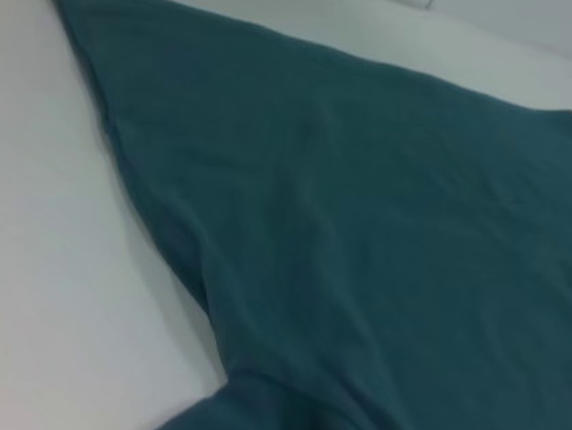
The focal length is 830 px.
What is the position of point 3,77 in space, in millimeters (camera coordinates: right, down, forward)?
(-148, -72, 430)

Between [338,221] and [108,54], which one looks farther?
[108,54]

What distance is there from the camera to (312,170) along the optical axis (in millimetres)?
488

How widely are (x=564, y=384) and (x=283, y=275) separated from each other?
0.460 feet

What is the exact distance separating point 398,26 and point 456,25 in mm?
162

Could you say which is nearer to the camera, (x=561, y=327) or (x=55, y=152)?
(x=55, y=152)

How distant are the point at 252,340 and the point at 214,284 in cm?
3.2

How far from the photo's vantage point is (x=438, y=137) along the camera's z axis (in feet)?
2.090

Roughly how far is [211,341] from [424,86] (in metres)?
0.486

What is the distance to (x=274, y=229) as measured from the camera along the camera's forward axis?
405 mm

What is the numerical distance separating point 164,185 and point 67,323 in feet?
0.391

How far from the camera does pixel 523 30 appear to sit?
1.137m

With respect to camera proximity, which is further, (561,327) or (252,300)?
(561,327)

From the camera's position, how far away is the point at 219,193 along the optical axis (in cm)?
41.4

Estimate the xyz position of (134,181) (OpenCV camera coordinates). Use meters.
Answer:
(-0.072, -0.016, 0.392)

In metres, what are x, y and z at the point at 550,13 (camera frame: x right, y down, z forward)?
(0.353, -0.271, 1.134)

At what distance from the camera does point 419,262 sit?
0.442 metres

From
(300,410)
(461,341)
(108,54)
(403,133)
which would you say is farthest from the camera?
(403,133)

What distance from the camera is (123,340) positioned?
0.295 meters

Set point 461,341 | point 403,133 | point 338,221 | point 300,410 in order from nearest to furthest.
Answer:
point 300,410, point 461,341, point 338,221, point 403,133

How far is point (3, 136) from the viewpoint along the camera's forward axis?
37.9 cm

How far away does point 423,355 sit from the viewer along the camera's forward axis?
0.365 metres

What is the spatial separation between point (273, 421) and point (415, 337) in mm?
107
